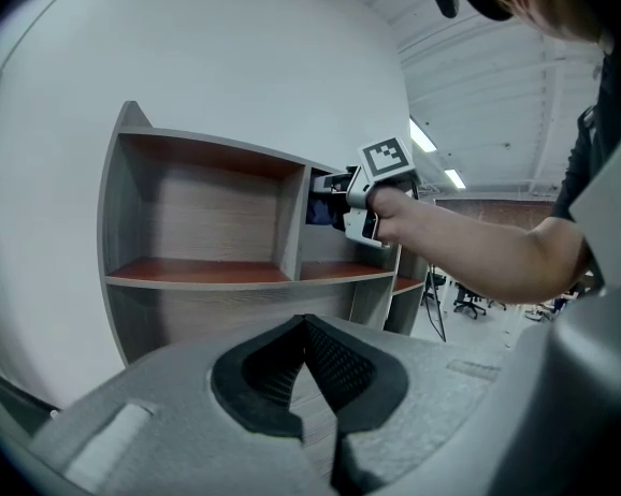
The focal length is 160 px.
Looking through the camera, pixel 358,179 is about 8 in away.
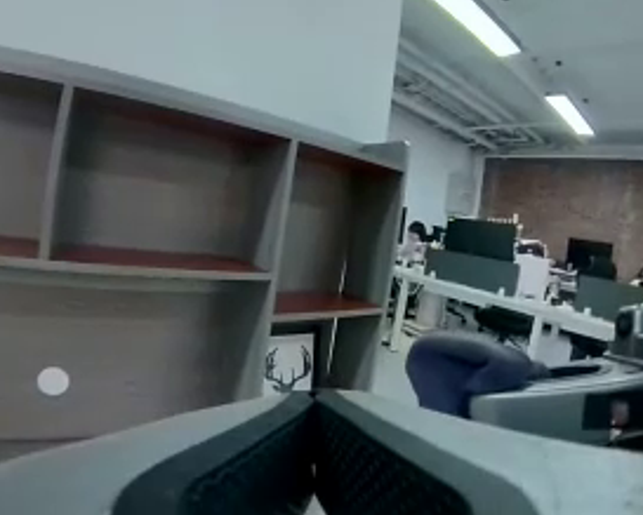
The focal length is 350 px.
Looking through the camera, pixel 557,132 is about 165 in away.
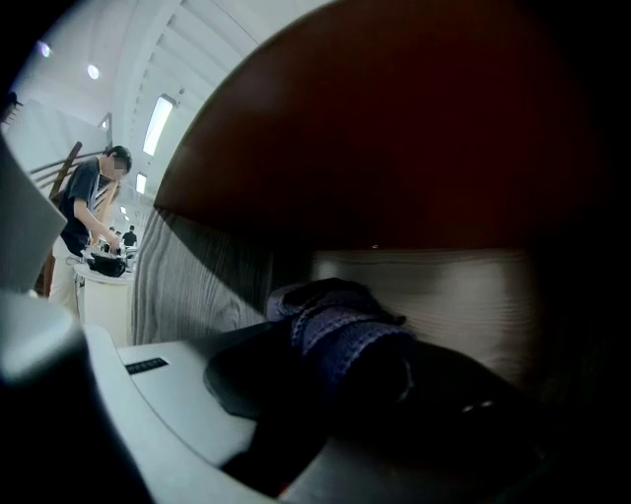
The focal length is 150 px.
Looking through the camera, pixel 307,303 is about 4 in away.
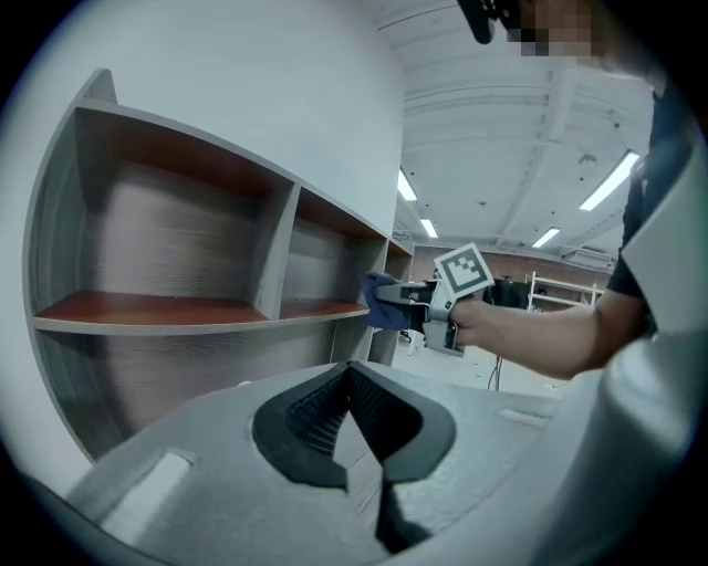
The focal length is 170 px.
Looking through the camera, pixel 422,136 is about 63 in away.
